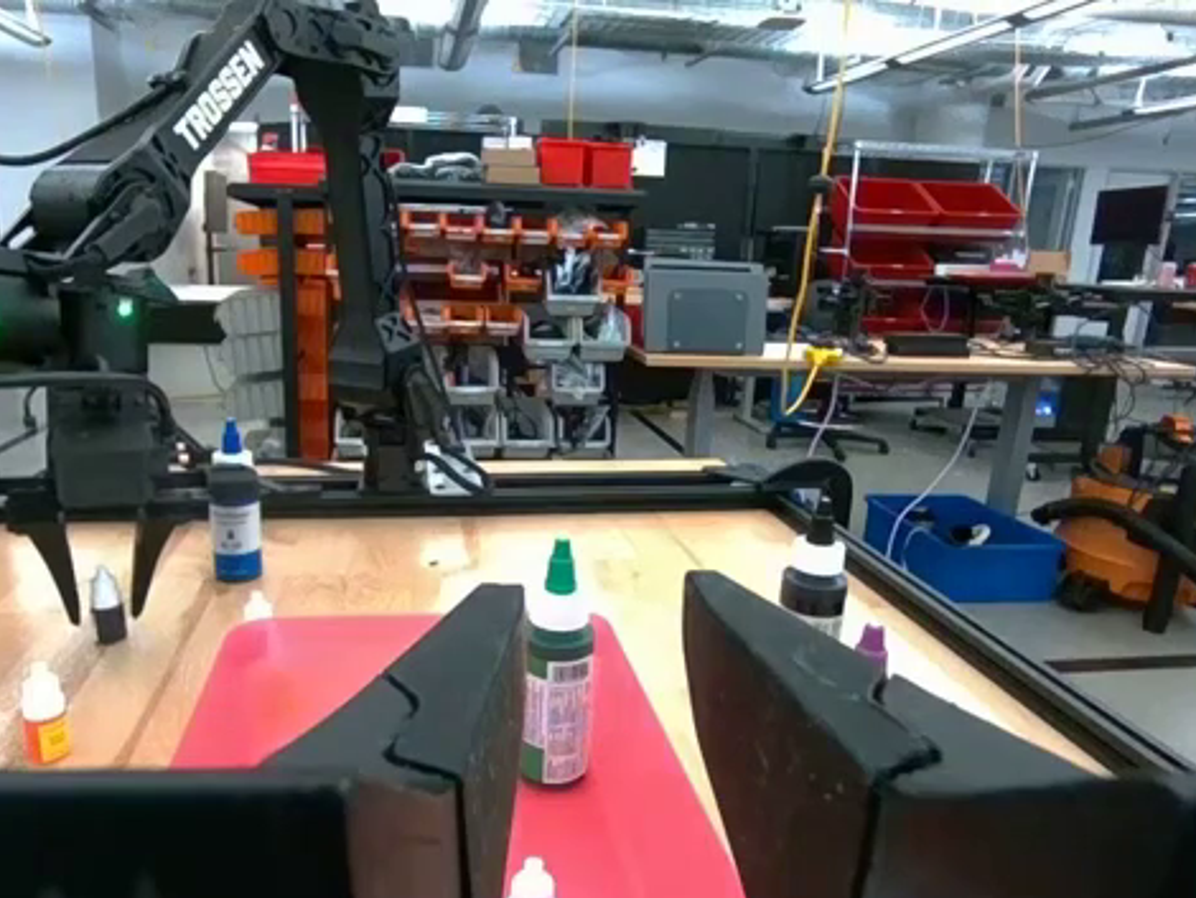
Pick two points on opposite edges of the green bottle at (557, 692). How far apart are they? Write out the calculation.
True size ≈ 11.6 cm
Edges: (553, 785), (565, 539)
Size in the image = √((565 - 553)² + (785 - 539)²) = 246 px
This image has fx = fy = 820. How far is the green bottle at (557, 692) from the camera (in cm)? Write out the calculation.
Distance = focal length · true size / size in the image = 820 · 11.6 / 246 = 38.7 cm
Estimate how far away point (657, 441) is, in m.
3.347
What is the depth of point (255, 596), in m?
0.575
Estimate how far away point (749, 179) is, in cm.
414.3
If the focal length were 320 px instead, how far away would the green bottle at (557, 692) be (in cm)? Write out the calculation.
Distance = focal length · true size / size in the image = 320 · 11.6 / 246 = 15.1 cm
